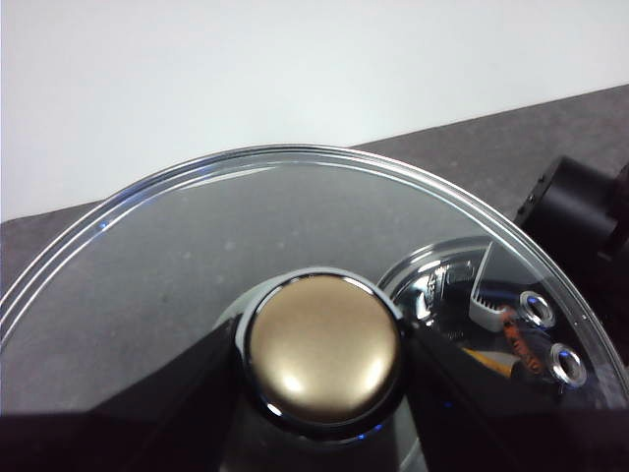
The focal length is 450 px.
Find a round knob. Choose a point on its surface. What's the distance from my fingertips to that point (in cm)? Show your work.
Where the fingertips would meet: at (321, 326), depth: about 13.3 cm
Round knob: at (324, 346), depth: about 10.4 cm
Forward = object depth - fingertip depth = 10.4 - 13.3 = -2.9 cm
Right of the fingertips: about 0.1 cm
Down from the fingertips: about -0.1 cm
Total distance = sqrt(forward^2 + right^2 + down^2) = sqrt((-2.9)^2 + 0.1^2 + (-0.1)^2) = 2.9 cm
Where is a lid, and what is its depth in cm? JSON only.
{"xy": [167, 299], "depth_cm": 17.5}
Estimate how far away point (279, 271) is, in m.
0.183
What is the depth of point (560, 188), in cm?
26.5
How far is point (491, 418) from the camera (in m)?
0.075
